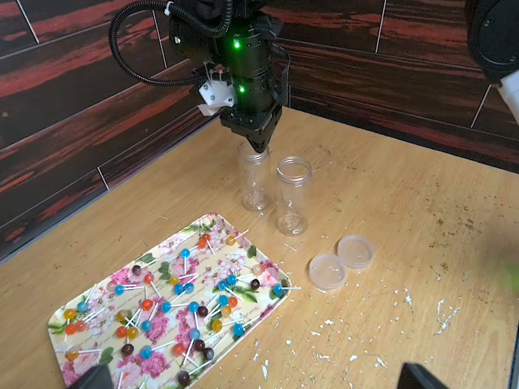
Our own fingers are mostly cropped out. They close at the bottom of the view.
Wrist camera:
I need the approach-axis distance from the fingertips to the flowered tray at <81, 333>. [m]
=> 0.233 meters
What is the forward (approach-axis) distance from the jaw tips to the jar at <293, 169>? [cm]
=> 37.7 centimeters
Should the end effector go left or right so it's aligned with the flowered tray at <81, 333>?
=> left
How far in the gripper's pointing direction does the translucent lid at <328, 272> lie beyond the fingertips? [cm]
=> 30.1 centimeters
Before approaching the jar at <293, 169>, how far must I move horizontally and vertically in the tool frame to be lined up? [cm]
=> 6.9 centimeters right and 6.4 centimeters down
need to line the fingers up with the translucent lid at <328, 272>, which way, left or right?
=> right
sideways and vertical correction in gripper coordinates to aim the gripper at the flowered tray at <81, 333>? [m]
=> 0.232 meters left and 0.236 meters down
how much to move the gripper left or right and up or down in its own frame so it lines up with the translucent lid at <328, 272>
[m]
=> 0.120 meters right and 0.191 meters down
